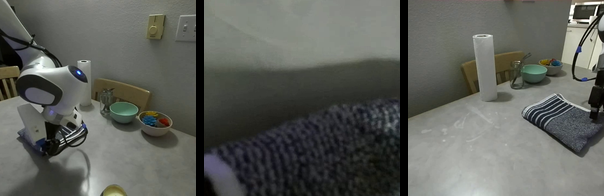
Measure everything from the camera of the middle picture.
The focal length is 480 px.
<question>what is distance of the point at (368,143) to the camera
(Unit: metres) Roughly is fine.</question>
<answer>0.17 metres.</answer>
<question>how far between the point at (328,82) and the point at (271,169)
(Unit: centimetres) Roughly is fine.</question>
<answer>Close to 7 centimetres.</answer>
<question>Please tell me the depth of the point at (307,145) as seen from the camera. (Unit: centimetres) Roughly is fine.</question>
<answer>I'd estimate 16 centimetres.</answer>
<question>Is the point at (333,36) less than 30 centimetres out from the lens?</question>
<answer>yep</answer>
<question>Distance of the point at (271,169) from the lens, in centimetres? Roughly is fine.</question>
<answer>15 centimetres, roughly.</answer>
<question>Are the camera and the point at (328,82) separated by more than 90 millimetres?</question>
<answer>yep</answer>
